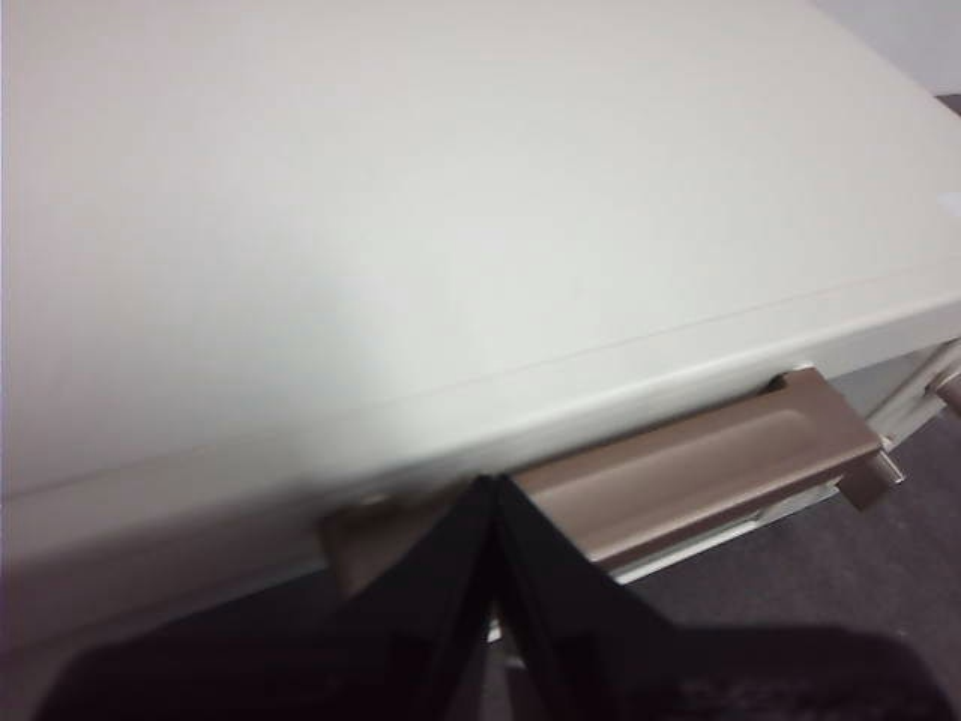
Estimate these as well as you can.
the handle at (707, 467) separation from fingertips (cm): 6
